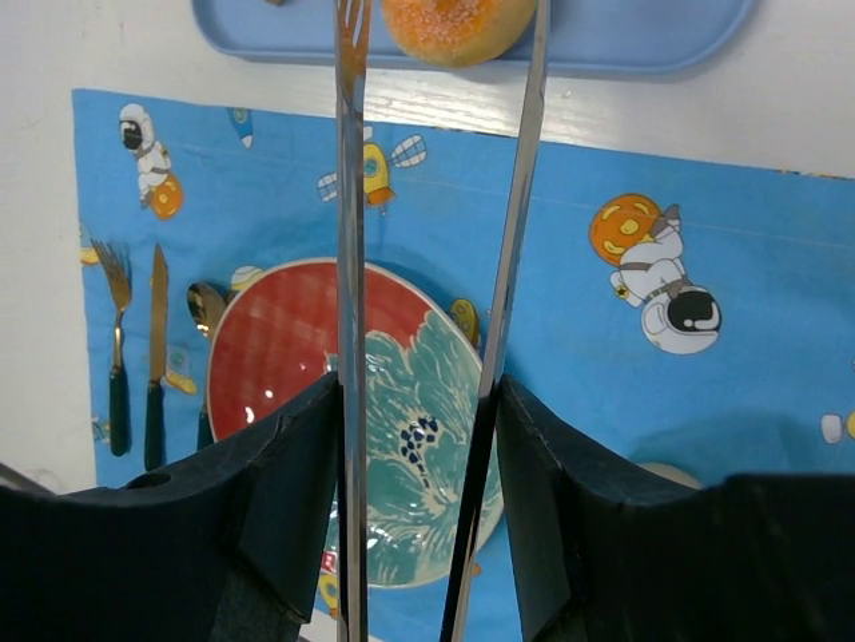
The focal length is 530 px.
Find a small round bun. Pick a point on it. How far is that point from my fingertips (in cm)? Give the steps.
Where the fingertips would meet: at (419, 383), depth ≈ 14.9 cm
Small round bun: at (441, 32), depth ≈ 23.2 cm
Forward = object depth − fingertip depth = 23.2 − 14.9 = 8.3 cm
Right of the fingertips ≈ 0.7 cm
Down from the fingertips ≈ -14.5 cm
Distance = √(forward² + right² + down²) = √(8.3² + 0.7² + (-14.5)²) = 16.7 cm
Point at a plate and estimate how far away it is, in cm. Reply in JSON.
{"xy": [274, 344], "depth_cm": 34.6}
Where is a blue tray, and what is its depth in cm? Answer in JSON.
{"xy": [604, 36], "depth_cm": 24.3}
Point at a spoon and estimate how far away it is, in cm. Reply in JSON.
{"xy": [206, 304], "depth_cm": 36.5}
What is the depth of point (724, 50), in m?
0.227
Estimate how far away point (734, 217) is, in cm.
24.0
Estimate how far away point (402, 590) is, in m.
0.368
